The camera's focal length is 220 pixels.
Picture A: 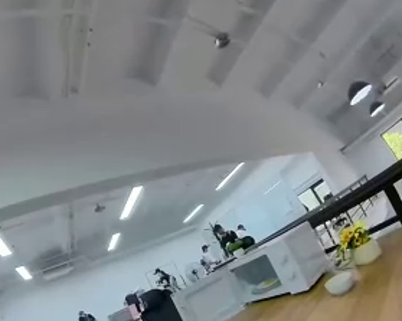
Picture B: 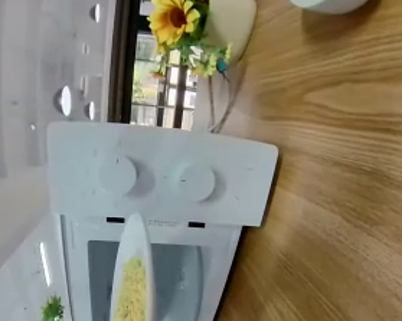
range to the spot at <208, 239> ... 0.27 metres
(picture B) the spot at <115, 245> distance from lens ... 0.25 metres
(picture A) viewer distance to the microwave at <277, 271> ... 0.89 metres
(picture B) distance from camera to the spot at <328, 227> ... 0.18 metres
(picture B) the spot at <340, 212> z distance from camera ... 0.18 metres
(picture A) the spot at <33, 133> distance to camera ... 1.79 metres
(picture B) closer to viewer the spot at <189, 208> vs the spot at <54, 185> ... the spot at <54, 185>
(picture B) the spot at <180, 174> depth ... 0.21 metres
